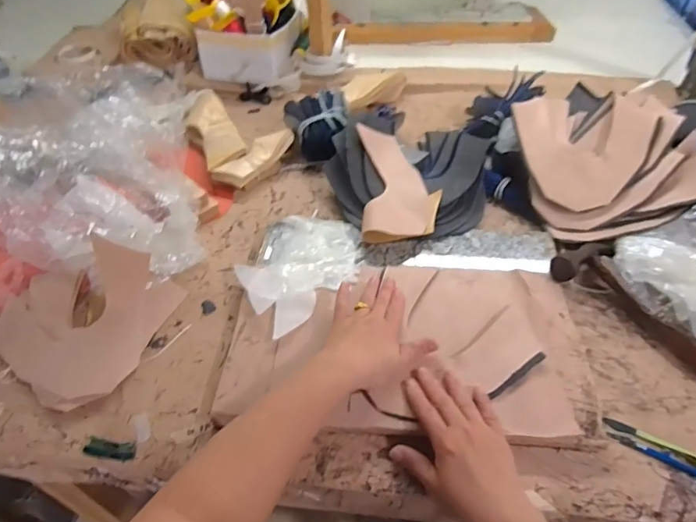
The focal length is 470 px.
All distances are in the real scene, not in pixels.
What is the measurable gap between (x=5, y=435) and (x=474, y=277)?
1.831 ft

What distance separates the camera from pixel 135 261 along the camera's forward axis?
1.893ft

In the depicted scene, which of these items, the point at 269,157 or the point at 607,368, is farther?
the point at 269,157

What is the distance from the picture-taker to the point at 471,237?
653 millimetres

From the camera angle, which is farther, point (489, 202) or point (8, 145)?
point (489, 202)

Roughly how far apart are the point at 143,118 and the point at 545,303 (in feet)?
1.779

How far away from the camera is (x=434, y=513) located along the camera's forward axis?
0.468m

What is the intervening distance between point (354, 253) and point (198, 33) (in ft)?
1.924

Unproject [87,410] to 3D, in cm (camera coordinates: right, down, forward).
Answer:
(-28.3, 16.3, 50.7)

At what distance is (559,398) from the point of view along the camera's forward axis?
1.602ft

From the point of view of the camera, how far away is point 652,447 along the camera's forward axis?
46.6cm

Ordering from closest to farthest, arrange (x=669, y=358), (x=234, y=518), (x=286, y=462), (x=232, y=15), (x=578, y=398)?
(x=234, y=518)
(x=286, y=462)
(x=578, y=398)
(x=669, y=358)
(x=232, y=15)

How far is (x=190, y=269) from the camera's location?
0.638 meters

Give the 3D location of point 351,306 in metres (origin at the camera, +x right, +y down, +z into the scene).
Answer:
(0.004, 0.053, 0.547)

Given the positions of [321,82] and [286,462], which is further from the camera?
[321,82]

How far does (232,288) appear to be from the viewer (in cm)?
62.4

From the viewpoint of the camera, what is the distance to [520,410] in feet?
1.578

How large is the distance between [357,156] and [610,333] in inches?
16.07

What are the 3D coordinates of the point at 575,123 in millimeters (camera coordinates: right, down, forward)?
(348, -210, 733)

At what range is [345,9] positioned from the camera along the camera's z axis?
1080 millimetres

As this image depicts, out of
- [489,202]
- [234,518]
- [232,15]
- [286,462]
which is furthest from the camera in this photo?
[232,15]

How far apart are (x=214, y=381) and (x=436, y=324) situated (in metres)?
0.263

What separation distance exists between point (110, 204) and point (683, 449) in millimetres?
674
